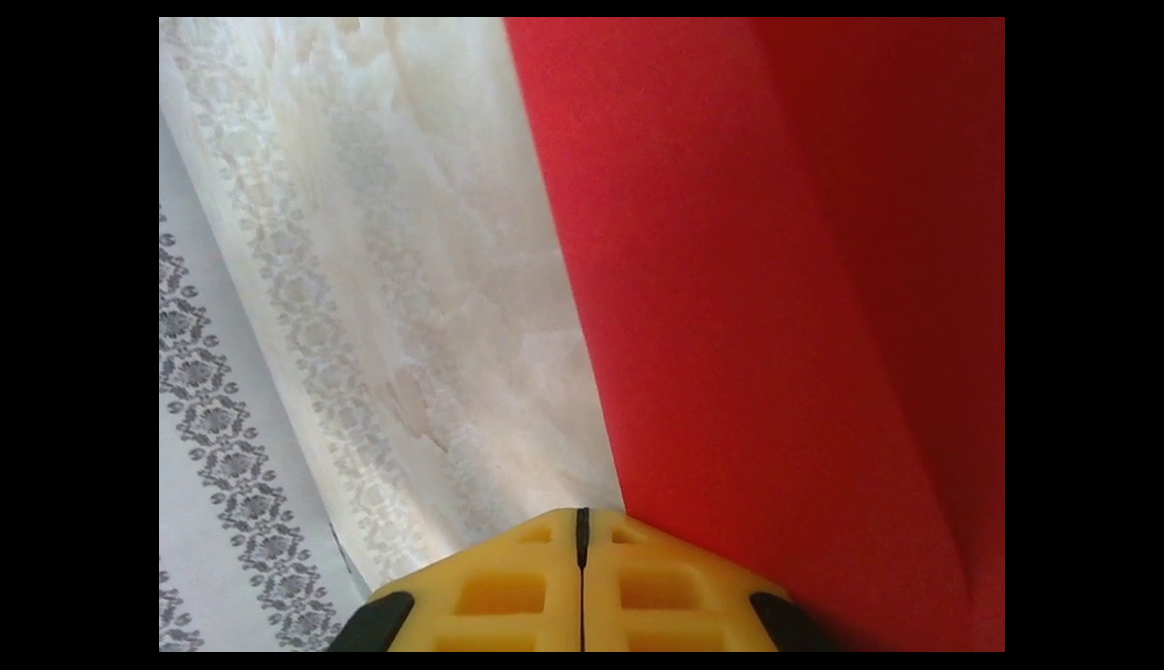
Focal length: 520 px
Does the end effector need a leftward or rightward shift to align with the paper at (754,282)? Right
